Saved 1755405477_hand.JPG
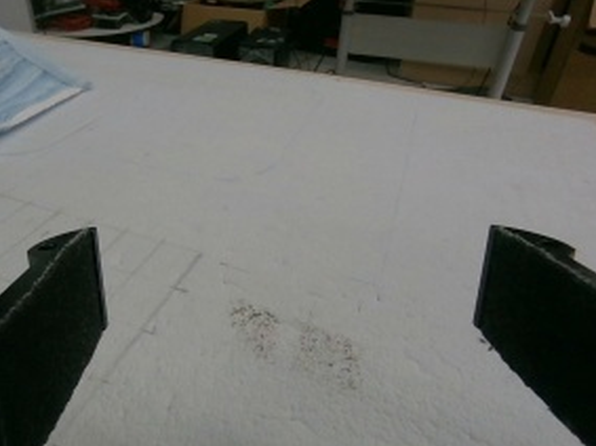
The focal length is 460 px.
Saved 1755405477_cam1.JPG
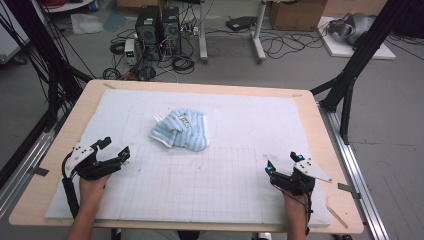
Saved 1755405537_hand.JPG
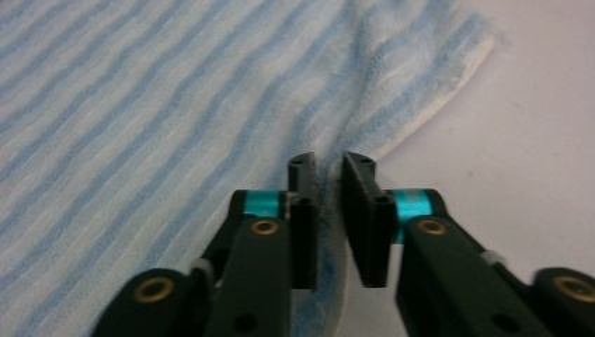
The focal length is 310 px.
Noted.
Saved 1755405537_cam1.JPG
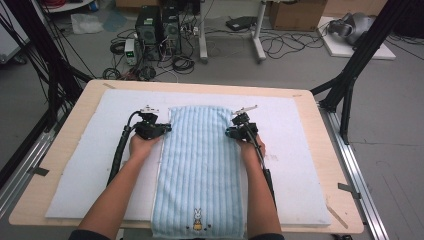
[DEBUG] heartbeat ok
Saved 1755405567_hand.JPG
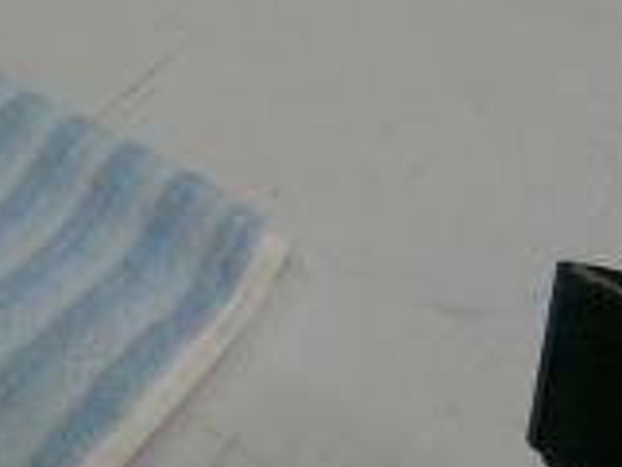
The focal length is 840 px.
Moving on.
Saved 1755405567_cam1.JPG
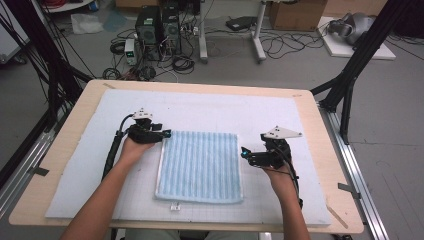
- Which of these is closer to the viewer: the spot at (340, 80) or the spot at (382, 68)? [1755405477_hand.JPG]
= spot at (340, 80)
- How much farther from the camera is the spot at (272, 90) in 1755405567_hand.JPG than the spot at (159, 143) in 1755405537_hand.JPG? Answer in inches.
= 5.6
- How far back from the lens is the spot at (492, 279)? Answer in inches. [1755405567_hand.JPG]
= 9.0
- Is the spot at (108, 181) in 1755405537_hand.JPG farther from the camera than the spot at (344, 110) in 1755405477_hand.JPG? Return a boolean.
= False
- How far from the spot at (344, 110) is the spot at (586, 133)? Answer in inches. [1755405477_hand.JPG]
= 6.5
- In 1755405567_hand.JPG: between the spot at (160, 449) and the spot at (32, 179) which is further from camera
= spot at (32, 179)
